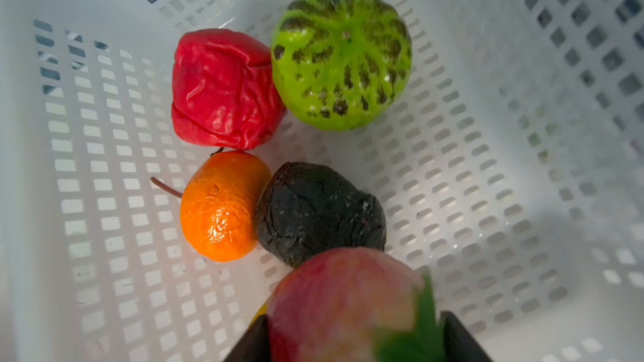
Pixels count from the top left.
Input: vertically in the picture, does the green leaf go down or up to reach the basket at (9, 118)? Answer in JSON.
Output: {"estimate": "up"}
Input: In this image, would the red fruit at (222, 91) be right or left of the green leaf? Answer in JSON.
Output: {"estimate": "left"}
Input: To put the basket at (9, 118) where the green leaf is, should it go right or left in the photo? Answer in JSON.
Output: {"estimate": "right"}
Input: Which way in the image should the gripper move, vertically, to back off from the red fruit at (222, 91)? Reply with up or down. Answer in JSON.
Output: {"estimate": "down"}
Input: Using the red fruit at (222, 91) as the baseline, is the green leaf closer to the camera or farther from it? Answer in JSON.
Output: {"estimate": "closer"}
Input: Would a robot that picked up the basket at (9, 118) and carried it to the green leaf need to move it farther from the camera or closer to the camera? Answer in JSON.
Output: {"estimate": "closer"}
